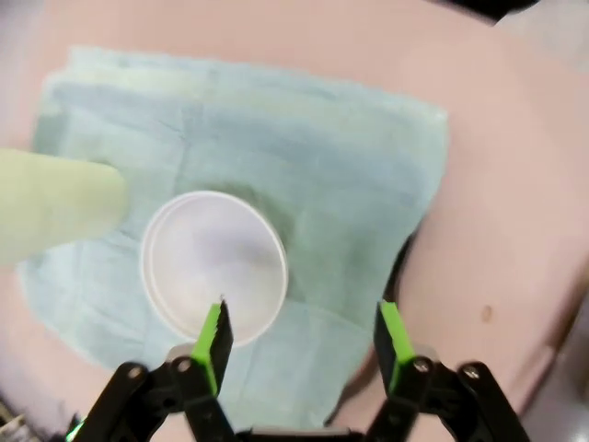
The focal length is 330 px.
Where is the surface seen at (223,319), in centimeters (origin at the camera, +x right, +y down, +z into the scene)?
(-3.2, 3.8, 13.3)

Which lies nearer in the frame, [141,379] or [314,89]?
[141,379]

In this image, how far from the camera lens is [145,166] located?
28.2 centimetres

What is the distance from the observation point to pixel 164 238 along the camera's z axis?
0.801 ft

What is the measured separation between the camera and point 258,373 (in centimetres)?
28.4

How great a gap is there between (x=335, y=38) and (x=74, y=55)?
302 millimetres

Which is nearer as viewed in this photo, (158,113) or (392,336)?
(392,336)

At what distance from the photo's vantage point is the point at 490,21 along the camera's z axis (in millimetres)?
218

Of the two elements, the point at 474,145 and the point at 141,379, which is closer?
the point at 141,379

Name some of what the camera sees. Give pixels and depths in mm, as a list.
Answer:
- white bowl [214, 267]: 271 mm

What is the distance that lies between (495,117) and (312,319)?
226 mm

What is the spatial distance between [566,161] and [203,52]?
338 millimetres

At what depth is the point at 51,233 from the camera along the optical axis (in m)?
0.194

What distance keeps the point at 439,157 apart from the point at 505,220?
8.6cm

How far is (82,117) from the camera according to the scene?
28.9 cm

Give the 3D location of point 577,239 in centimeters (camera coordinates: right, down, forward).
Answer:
(25.0, 1.1, 22.5)

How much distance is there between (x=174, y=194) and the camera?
28.0cm

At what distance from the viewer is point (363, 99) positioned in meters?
0.248
